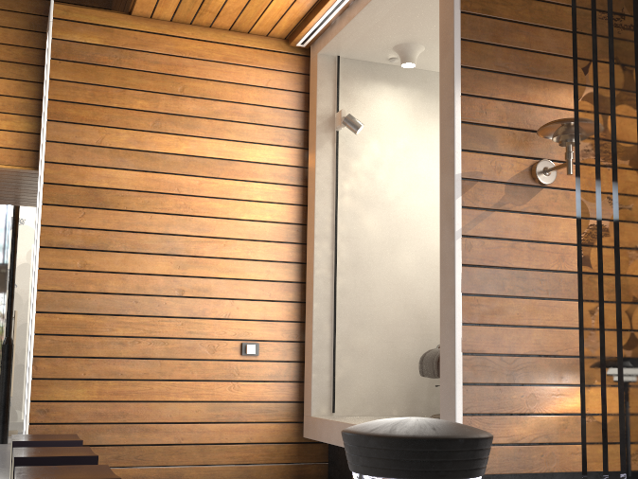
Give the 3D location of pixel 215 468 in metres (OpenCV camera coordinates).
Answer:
(-0.66, 1.46, 5.33)

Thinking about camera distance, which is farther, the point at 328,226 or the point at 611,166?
the point at 328,226

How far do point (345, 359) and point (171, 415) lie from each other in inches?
46.8

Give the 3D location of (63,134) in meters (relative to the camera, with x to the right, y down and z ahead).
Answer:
(-1.61, -0.66, 5.28)

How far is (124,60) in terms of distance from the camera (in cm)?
549

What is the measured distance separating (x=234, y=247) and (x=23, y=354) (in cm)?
434

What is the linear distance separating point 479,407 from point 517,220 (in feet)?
2.93

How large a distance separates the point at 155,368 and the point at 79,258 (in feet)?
2.75

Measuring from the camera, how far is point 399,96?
5966 mm

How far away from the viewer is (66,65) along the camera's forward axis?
5351mm

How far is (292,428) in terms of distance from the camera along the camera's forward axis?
554 centimetres

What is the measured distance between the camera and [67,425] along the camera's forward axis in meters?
5.05

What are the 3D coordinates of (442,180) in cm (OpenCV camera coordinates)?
(58, -28, 397)

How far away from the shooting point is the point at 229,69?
5.74 m

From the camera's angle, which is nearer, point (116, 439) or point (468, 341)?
point (468, 341)

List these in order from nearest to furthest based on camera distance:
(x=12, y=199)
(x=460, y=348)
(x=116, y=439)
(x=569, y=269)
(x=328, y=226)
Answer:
(x=460, y=348) → (x=569, y=269) → (x=116, y=439) → (x=328, y=226) → (x=12, y=199)

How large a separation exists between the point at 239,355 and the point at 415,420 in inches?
162

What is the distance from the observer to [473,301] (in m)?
3.81

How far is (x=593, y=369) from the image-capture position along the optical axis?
1331 millimetres

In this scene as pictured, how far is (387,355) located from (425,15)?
221cm

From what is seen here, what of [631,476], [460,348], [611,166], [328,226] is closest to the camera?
[631,476]

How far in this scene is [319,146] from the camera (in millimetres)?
5695

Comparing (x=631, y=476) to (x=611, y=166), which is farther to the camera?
(x=611, y=166)
